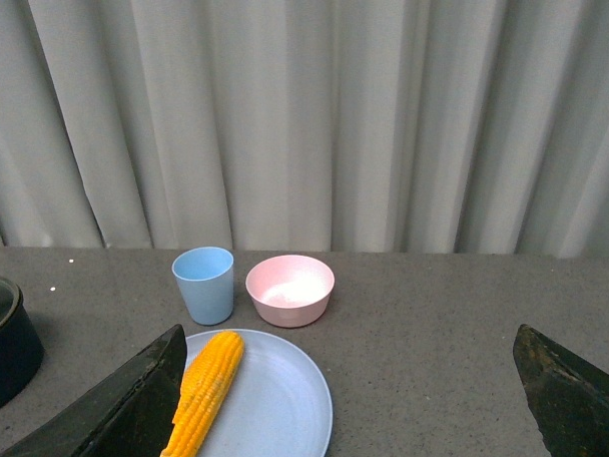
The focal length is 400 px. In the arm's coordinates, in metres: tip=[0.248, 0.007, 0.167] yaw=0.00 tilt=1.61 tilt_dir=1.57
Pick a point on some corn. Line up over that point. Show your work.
Corn: pixel (202, 399)
Spot straight below the gripper: below the image
Gap right in the image ~ -0.116 m
Gap up in the image ~ 0.186 m
Image right, in the arm's axes = (cos(yaw), sin(yaw)) = (cos(0.00), sin(0.00)) = (1.000, 0.000)
Image up, in the arm's axes = (-sin(yaw), cos(yaw)) = (0.000, 1.000)
Move = gap right * image right + gap up * image up = -0.116 * (1.000, 0.000) + 0.186 * (0.000, 1.000) = (-0.116, 0.186) m
New position = tip + move = (0.248, 0.007) + (-0.116, 0.186) = (0.132, 0.193) m
Length of the move = sqrt((-0.116)**2 + 0.186**2) = 0.219 m
Already lined up (within 0.02 m)? 0.219 >= 0.02, so no
